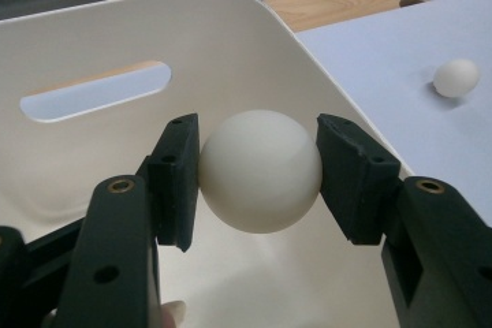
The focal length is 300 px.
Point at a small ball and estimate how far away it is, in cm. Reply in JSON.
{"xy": [457, 77], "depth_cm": 30.1}
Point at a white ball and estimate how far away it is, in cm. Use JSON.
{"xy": [260, 170], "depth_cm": 9.9}
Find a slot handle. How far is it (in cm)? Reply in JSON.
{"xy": [96, 90], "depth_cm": 28.9}
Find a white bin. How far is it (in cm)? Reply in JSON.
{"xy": [32, 178], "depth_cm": 19.2}
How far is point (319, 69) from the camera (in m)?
0.124
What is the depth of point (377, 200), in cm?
8.3
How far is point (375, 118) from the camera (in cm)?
30.5
